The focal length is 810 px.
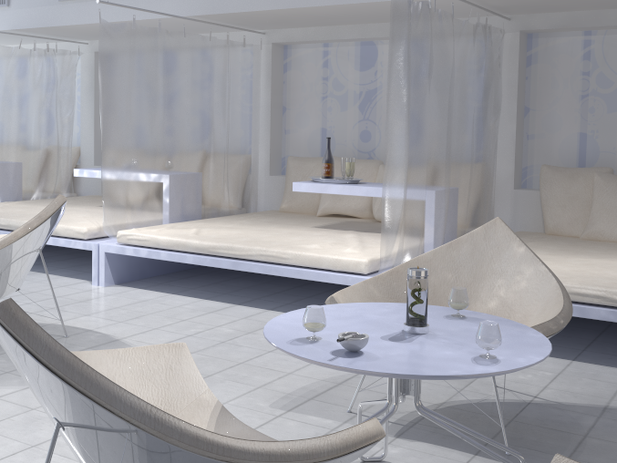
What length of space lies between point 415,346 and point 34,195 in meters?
6.39

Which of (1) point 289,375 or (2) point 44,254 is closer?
(1) point 289,375

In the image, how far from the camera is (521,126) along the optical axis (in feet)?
20.3

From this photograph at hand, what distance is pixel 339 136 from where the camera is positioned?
23.2ft

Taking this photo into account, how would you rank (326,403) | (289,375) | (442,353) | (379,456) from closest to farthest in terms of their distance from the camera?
(442,353) < (379,456) < (326,403) < (289,375)

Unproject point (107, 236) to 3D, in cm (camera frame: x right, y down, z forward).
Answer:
(-149, 4, 597)

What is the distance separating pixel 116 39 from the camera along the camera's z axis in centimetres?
554

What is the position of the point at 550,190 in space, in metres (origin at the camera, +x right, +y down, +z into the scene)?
(1.74, -0.30, 5.89)

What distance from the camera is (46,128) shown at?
7851 millimetres

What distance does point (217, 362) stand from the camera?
391 cm

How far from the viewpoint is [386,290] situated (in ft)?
11.5

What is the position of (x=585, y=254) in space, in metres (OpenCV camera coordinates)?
(1.67, 0.14, 4.95)

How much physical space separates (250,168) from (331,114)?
2.82ft

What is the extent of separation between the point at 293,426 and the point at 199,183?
3.71 meters

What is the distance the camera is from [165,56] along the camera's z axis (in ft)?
19.7

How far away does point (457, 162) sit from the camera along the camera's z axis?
532cm

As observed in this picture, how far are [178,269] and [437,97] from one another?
2.52 meters

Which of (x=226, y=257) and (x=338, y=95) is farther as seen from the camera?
(x=338, y=95)

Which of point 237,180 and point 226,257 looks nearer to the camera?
point 226,257

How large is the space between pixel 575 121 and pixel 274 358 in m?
3.29

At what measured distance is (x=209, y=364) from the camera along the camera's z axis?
3.87 metres

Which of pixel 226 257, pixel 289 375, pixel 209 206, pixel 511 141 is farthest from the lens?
pixel 209 206

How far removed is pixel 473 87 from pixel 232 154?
2319 mm
